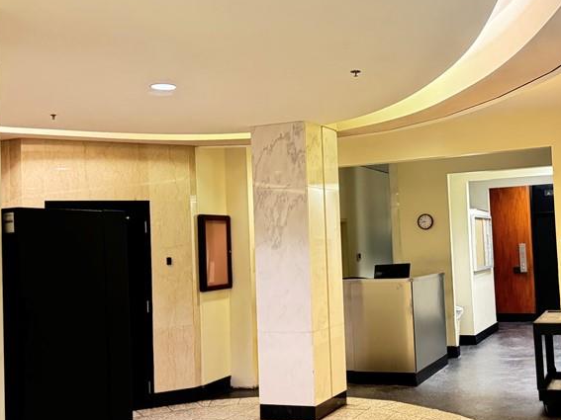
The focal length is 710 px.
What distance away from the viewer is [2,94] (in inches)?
205

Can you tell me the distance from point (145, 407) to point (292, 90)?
13.0 feet

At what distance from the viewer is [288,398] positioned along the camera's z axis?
21.3 feet

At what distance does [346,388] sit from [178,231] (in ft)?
8.10

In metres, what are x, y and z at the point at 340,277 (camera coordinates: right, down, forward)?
(0.61, 0.67, 7.04)

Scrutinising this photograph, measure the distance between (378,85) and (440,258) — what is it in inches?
218

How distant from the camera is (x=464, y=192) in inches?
419

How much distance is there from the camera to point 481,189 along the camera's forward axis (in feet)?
42.5

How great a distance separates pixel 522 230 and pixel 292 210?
8.75 metres

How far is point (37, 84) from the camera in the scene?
16.3 feet

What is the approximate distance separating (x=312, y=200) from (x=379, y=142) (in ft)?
8.05

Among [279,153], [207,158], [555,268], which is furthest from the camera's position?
[555,268]

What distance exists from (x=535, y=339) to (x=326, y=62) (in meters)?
3.44

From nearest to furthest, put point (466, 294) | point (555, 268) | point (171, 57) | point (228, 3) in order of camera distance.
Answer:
point (228, 3) → point (171, 57) → point (466, 294) → point (555, 268)

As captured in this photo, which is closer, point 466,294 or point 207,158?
point 207,158

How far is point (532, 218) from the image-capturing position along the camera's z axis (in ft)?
45.8

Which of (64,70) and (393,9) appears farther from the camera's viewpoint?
(64,70)

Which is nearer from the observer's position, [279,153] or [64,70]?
[64,70]

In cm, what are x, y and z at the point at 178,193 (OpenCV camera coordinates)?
(-110, -18, 786)

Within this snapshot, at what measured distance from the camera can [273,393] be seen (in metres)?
6.57

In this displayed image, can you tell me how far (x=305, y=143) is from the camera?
6525mm

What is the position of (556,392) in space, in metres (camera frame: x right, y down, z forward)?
(2.46, 1.64, 6.11)

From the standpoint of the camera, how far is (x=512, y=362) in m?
8.90
